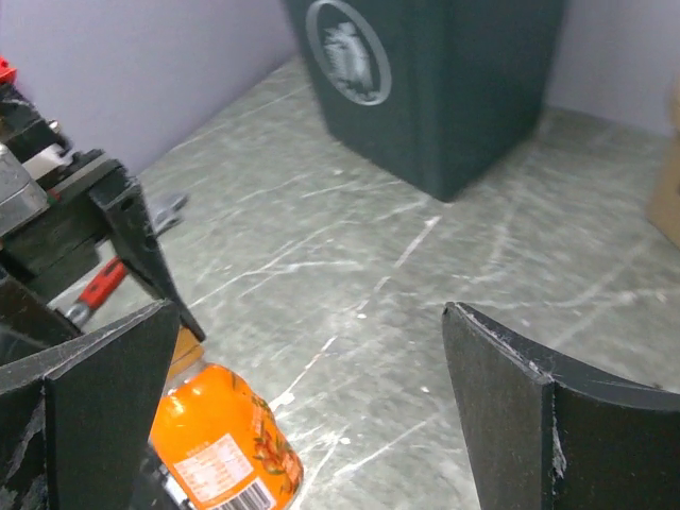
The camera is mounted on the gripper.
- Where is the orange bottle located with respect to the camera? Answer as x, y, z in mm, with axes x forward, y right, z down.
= 245, -52, 109
